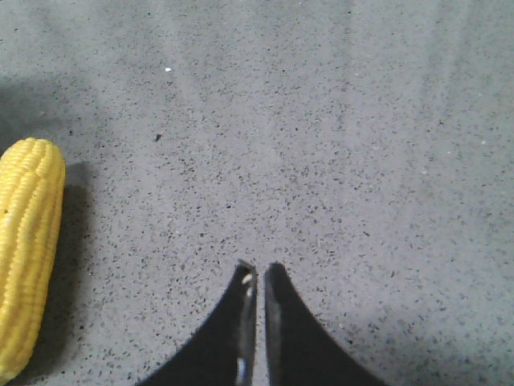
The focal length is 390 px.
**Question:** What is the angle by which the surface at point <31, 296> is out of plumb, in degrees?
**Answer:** 6°.

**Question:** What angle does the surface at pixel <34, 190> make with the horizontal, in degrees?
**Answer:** 49°.

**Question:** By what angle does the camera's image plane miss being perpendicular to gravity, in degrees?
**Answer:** 40°.

